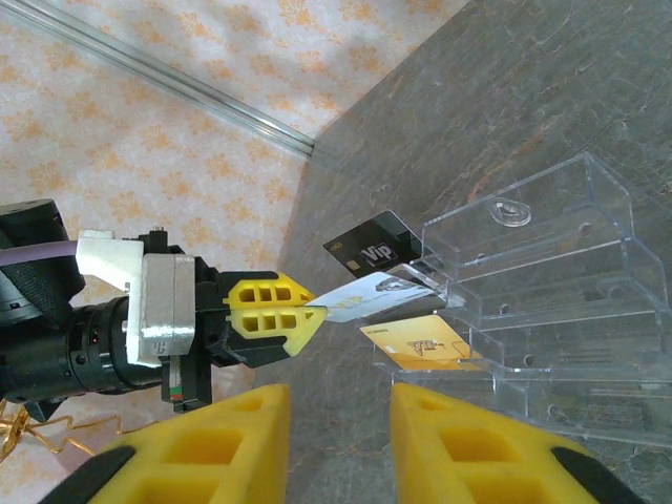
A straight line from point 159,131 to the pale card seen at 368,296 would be 662 millimetres long.
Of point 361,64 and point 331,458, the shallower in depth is point 331,458.
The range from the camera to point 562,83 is 320 millimetres.
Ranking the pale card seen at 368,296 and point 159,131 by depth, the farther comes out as point 159,131.
